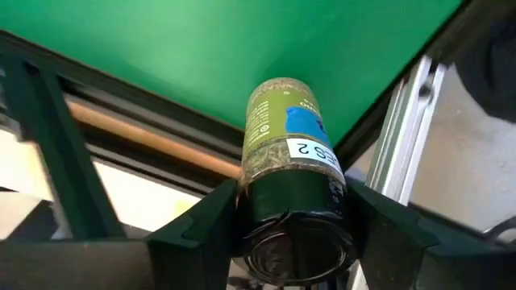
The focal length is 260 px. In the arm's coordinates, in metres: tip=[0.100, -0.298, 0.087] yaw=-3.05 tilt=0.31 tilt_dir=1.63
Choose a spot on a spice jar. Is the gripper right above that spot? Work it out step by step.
Spice jar: pixel (287, 128)
Spot straight below the gripper: (284, 193)
Error right in the picture ~ 0.001 m
Error up in the picture ~ 0.022 m
Picture right, in the arm's axes = (cos(yaw), sin(yaw)) = (cos(-3.05), sin(-3.05)) = (-0.996, -0.091)
Picture up, in the arm's axes = (-sin(yaw), cos(yaw)) = (0.091, -0.996)
Move = error right * picture right + error up * picture up = 0.001 * (-0.996, -0.091) + 0.022 * (0.091, -0.996) = (0.001, -0.022) m
New position = tip + move = (0.100, -0.298) + (0.001, -0.022) = (0.101, -0.320) m
Length of the move = sqrt(0.001**2 + (-0.022)**2) = 0.022 m
Lined up (within 0.02 m)? 0.022 >= 0.02, so no
